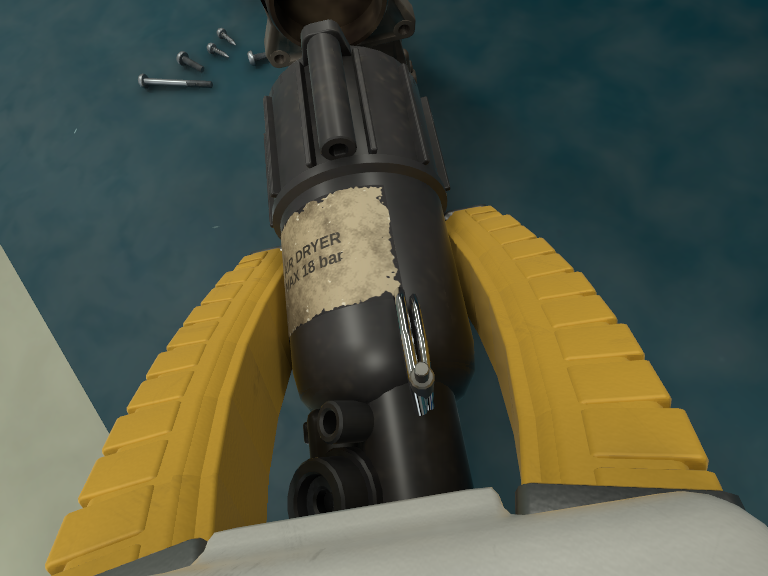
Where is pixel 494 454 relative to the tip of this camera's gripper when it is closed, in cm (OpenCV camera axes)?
(6.1, 9.4, 7.0)

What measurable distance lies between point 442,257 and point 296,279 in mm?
42

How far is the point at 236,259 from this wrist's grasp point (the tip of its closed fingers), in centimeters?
15.9

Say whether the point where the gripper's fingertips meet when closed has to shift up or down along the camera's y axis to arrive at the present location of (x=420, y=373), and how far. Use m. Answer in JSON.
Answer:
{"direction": "down", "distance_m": 0.025}

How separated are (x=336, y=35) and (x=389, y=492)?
0.13 m

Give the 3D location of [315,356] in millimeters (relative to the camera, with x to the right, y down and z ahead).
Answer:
(-18, 18, 118)

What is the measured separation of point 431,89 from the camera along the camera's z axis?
1.062ft

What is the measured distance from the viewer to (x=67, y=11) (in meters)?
0.41

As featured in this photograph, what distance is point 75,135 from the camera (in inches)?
13.91

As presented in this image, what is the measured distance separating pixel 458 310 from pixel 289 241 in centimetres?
5.3

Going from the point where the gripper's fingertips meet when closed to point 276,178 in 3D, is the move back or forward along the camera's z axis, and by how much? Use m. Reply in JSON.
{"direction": "back", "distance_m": 0.023}

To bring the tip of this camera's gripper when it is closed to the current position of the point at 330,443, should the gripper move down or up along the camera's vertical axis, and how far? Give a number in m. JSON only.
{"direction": "down", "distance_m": 0.044}

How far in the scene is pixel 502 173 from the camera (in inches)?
11.56

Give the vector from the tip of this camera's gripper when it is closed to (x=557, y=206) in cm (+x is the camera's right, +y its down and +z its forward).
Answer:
(10.9, -4.2, 11.3)

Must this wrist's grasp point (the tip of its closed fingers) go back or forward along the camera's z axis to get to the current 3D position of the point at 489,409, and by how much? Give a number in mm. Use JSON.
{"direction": "forward", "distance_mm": 78}

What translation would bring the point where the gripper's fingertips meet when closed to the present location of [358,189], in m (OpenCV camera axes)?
(-0.004, -0.020, -0.039)

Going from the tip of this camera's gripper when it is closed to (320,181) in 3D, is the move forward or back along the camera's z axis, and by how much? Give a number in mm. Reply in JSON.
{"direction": "back", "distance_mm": 35}

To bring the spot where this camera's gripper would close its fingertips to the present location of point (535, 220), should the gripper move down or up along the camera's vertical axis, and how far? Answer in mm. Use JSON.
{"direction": "up", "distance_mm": 34}

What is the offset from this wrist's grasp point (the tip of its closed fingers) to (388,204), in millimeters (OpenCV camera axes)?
(5, -16, -40)

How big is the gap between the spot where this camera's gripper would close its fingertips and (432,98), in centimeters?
20.0
